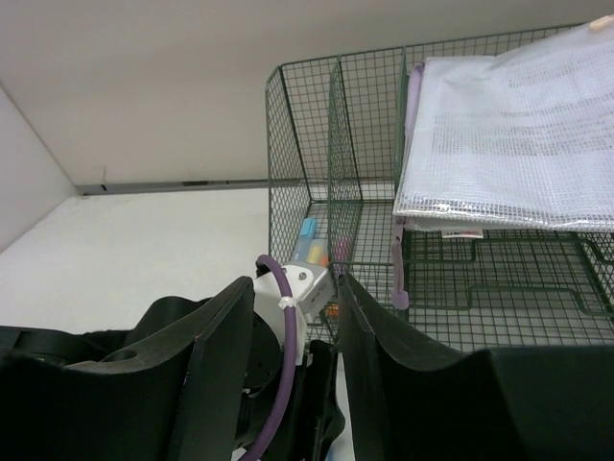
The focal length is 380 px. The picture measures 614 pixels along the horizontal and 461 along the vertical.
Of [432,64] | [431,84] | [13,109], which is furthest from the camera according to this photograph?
[13,109]

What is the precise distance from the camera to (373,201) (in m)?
0.66

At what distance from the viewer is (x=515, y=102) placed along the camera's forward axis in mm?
367

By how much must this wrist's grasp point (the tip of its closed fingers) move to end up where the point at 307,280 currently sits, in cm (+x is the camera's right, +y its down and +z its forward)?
(0.4, 1.5, 12.8)

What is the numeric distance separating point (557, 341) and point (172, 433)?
0.46 meters

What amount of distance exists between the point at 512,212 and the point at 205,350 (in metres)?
0.23

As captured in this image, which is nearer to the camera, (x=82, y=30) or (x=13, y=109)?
(x=82, y=30)

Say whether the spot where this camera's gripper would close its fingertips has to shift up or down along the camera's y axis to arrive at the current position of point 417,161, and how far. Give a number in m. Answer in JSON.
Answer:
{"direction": "up", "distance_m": 0.076}

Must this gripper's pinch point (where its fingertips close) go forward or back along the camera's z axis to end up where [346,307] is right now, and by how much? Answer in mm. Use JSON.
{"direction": "back", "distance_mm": 39}

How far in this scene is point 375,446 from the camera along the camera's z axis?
0.07 metres

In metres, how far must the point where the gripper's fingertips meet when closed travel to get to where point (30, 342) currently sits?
0.16

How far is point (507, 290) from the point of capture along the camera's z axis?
0.46 meters

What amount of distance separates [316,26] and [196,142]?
347 millimetres

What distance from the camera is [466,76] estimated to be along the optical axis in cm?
42.7

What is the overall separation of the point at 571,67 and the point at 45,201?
1.03 m

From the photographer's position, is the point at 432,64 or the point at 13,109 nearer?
the point at 432,64

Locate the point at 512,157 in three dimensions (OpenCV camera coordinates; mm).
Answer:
(162, -60, 298)

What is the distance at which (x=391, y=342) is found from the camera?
81 millimetres

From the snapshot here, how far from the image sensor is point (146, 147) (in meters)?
0.83

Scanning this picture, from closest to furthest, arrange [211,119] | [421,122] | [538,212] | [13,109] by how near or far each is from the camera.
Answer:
[538,212] < [421,122] < [211,119] < [13,109]

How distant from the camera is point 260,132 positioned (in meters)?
0.75

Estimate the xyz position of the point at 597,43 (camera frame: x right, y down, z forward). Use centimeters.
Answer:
(28.6, -18.7, 37.1)

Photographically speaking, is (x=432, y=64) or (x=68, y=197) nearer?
(x=432, y=64)

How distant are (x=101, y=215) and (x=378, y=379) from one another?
2.967 feet

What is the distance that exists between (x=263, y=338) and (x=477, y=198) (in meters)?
0.17

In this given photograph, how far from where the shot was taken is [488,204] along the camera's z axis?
0.26 metres

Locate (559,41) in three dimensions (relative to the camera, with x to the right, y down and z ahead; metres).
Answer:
(0.274, -0.209, 0.409)
